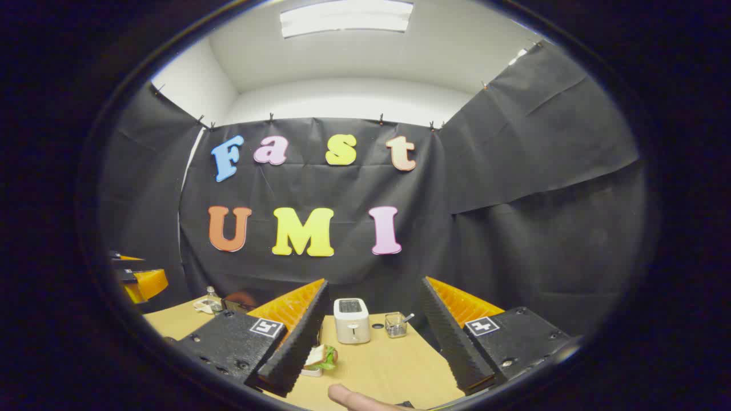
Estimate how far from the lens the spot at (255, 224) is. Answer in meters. roughly 0.896 m
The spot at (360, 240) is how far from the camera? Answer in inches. roughly 37.5 in
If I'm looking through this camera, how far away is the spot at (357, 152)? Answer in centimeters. roughly 107.7 cm
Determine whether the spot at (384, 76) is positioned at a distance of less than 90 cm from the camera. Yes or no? no
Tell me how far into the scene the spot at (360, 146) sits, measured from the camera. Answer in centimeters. roughly 108.9 cm
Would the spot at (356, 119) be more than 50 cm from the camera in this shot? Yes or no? yes
